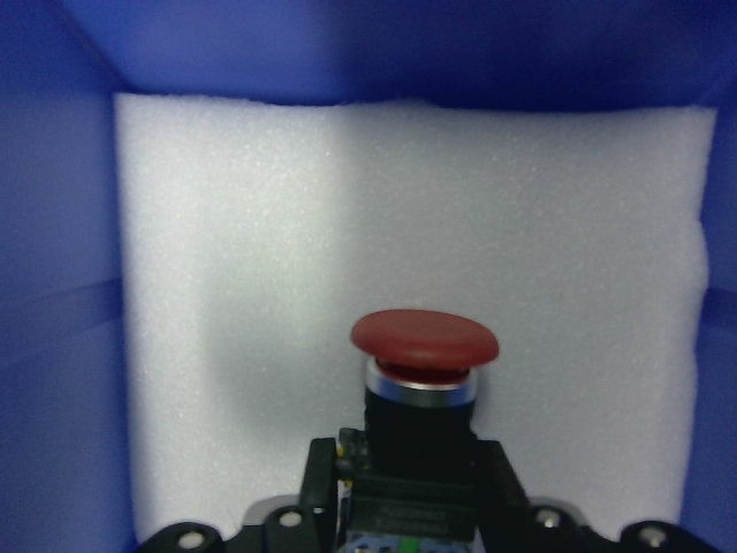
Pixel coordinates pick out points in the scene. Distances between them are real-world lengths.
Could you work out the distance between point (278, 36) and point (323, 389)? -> 99 mm.
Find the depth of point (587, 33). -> 128 mm.
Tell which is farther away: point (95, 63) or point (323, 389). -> Point (323, 389).
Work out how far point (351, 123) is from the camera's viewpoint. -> 153 mm.
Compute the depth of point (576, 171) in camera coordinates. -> 154 mm.
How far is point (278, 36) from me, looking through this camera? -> 131 mm.
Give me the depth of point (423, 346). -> 129 mm.
